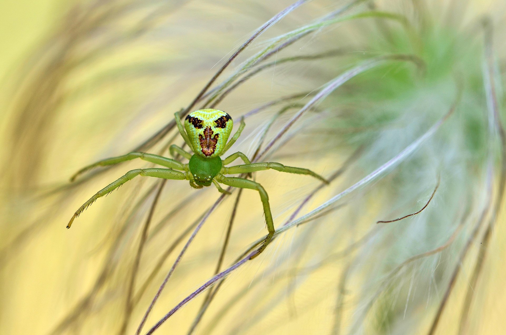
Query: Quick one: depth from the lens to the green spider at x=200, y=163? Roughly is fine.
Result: approximately 5 cm
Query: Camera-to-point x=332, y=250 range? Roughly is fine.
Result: approximately 6 cm
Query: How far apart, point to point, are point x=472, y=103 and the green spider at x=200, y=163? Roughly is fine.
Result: approximately 2 cm
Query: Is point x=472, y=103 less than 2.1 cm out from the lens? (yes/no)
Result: no
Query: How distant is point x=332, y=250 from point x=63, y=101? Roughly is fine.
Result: approximately 3 cm
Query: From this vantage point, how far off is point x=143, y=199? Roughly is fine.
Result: approximately 6 cm
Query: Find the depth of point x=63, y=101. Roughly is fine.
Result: approximately 6 cm
